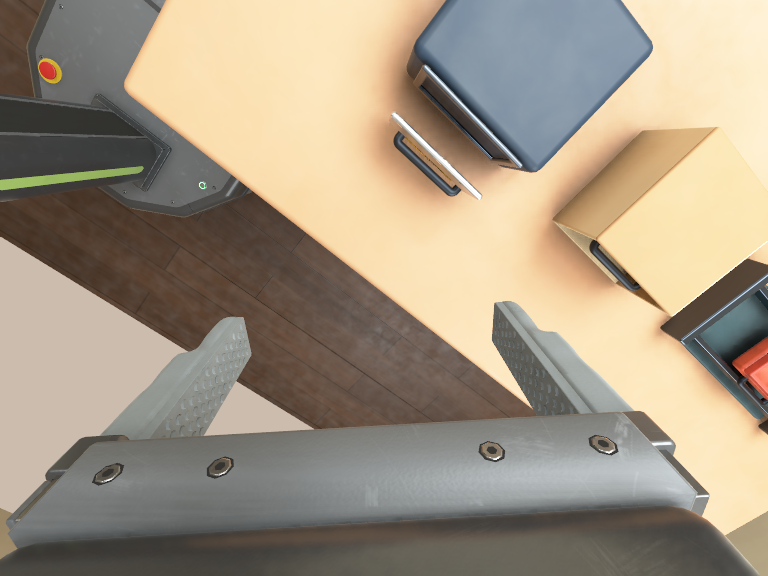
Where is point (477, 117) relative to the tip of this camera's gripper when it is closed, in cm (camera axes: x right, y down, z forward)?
(8.0, -15.2, 11.8)

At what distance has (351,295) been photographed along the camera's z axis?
1.276m

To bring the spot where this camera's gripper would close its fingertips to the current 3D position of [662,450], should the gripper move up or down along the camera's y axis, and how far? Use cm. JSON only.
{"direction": "down", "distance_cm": 1.8}

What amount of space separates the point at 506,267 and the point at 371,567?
401 mm

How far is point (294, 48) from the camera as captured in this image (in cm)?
33.4

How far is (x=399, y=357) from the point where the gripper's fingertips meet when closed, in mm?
1240

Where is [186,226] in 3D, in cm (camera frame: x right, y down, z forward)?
(-64.9, -20.2, 117.5)

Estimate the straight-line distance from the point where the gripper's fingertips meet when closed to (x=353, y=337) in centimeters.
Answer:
119.4

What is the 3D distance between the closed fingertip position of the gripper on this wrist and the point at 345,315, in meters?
1.153

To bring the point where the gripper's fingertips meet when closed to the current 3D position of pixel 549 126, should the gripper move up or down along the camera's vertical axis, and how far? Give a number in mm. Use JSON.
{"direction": "up", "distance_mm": 144}

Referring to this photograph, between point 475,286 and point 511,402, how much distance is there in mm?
1212

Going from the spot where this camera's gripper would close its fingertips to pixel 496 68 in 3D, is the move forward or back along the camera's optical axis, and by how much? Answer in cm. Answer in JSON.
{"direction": "forward", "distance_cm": 10.1}

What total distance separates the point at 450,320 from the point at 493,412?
1.202 metres

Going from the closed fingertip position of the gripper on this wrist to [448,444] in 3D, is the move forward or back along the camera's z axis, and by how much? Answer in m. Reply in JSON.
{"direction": "back", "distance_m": 0.094}

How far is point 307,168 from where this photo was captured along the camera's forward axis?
1.225 ft

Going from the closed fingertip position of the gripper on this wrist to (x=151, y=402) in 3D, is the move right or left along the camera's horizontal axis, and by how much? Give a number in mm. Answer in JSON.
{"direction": "left", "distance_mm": 62}

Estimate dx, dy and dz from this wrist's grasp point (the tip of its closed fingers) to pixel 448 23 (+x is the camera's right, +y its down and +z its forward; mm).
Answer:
(52, -206, 90)

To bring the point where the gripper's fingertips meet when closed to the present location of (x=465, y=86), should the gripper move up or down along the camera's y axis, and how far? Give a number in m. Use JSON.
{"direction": "up", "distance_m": 0.169}

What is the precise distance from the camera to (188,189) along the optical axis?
2.888 ft

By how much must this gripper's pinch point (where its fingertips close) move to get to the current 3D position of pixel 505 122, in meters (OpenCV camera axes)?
(0.100, -0.147, 0.115)
